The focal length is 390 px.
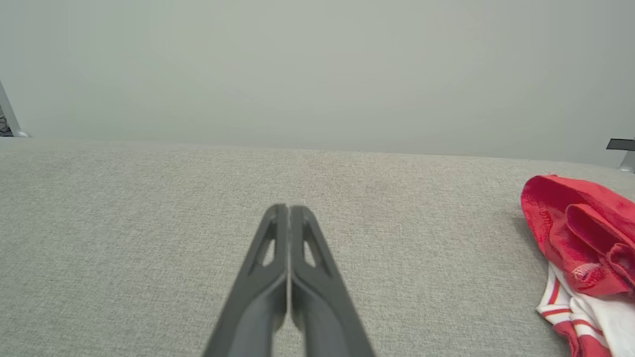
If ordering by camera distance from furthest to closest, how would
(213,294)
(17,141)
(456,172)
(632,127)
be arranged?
1. (632,127)
2. (17,141)
3. (456,172)
4. (213,294)

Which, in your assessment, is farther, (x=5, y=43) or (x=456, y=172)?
(x=5, y=43)

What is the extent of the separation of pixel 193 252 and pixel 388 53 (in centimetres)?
46.8

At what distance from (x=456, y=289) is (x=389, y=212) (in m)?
0.094

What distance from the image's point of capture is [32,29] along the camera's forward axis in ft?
2.135

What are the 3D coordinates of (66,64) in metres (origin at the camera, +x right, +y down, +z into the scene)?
(-0.476, -0.217, 0.682)

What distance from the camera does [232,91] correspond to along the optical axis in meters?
0.683

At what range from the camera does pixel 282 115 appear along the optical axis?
0.701m

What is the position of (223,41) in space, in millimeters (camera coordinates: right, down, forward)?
(-159, -231, 638)

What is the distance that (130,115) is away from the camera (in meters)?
0.729

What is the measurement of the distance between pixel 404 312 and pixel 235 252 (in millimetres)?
131

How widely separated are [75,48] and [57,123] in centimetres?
18.5

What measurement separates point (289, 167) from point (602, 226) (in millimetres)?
275

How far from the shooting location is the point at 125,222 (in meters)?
0.325

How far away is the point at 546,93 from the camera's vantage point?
645 mm

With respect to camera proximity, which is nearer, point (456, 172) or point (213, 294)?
point (213, 294)

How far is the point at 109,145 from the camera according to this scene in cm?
47.5

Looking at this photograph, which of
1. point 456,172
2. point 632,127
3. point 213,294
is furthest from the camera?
point 632,127

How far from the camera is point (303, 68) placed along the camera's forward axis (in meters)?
0.651

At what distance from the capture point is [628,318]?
9.62 inches

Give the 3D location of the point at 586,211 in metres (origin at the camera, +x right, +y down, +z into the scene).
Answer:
(0.182, 0.022, 0.279)

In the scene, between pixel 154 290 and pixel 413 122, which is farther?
pixel 413 122

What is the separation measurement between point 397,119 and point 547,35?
24.3 cm
